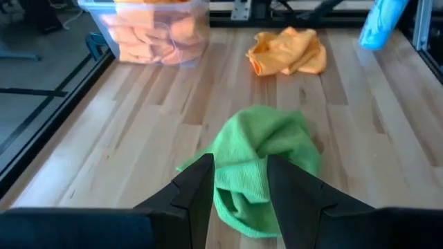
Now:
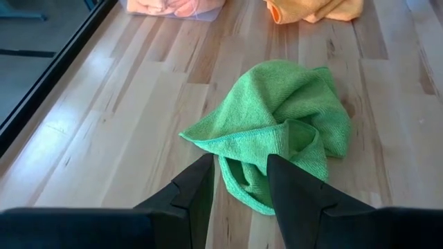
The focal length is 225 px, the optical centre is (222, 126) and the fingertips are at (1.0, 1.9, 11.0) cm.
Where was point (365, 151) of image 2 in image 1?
[334, 181]
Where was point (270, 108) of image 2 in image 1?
[254, 145]
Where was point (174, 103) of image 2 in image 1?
[171, 141]
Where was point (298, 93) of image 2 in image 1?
[277, 132]
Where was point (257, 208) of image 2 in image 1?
[245, 232]
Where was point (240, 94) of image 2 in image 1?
[229, 134]
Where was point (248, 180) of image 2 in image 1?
[237, 208]
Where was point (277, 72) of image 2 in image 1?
[259, 116]
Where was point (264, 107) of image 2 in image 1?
[248, 145]
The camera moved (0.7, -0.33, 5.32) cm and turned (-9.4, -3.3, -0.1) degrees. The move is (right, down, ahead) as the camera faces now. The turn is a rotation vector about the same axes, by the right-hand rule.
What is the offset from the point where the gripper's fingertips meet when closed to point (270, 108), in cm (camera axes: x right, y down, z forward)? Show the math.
Match in image 1: (254, 145)
Lens distortion: small
With the camera's turn undone = (254, 145) rotated by (9.4, 3.3, 0.1) degrees = (267, 108)
Shift in x = 267 − 270 = -3 px, too small to triangulate
Depth by eye ≈ 25.4 cm
Right of the camera = (x − centre x) × depth / focal length = (270 − 222) × 25.4 / 225 = 5.4 cm
Down from the camera = (y − centre y) × depth / focal length = (108 − 126) × 25.4 / 225 = -2.0 cm
Offset = (right, down, depth) − fingertips = (5.4, -2.0, 25.4) − (1.0, 1.9, 11.0) = (4.4, -3.9, 14.4) cm
Between the fingers? no
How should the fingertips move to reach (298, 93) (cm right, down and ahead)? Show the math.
Match in image 1: (277, 132)
Lens distortion: small
With the camera's turn undone = (277, 132) rotated by (9.4, 3.3, 0.1) degrees = (292, 95)
Shift in x = 292 − 298 = -6 px, too small to triangulate
Depth by eye ≈ 27.5 cm
Right of the camera = (x − centre x) × depth / focal length = (298 − 222) × 27.5 / 225 = 9.3 cm
Down from the camera = (y − centre y) × depth / focal length = (93 − 126) × 27.5 / 225 = -4.0 cm
Offset = (right, down, depth) − fingertips = (9.3, -4.0, 27.5) − (1.0, 1.9, 11.0) = (8.3, -5.9, 16.5) cm
Between the fingers? no
